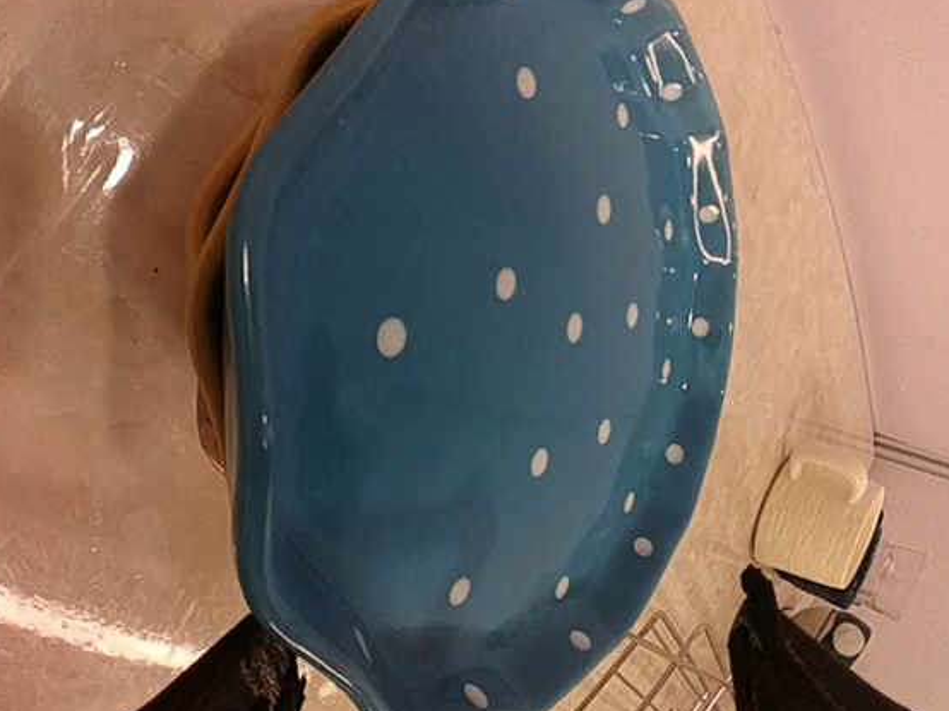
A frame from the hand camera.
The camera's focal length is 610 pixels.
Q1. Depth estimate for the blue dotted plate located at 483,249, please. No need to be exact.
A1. 12 cm

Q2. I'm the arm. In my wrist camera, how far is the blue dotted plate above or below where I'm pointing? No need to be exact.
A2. 5 cm up

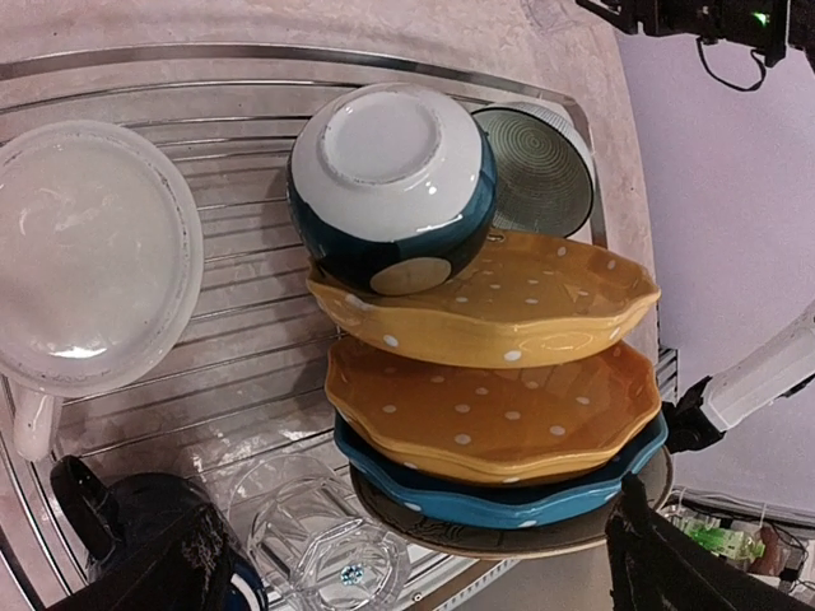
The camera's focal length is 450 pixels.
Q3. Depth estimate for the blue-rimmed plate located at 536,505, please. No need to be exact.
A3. 17 cm

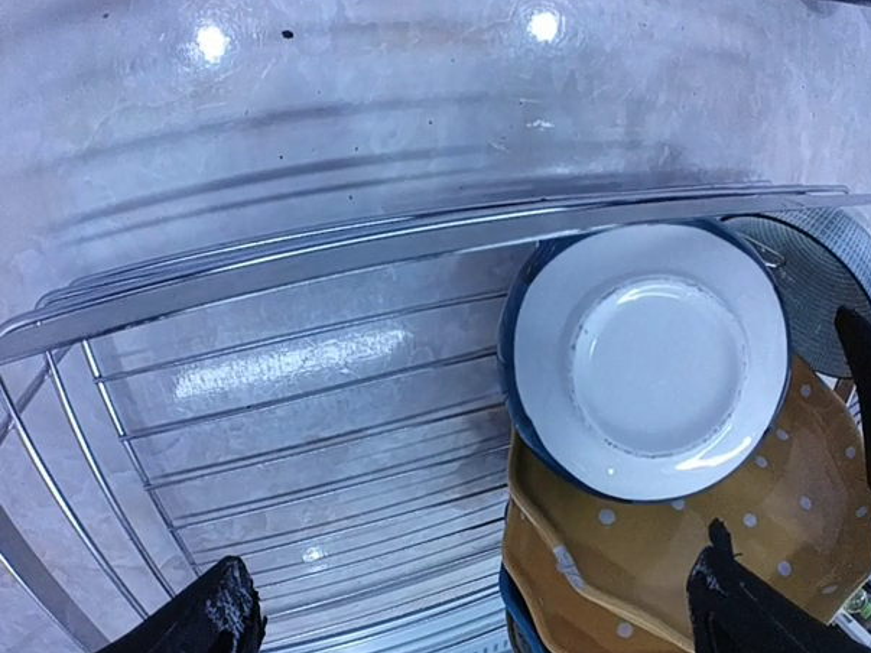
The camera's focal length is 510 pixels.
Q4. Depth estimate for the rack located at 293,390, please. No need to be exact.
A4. 23 cm

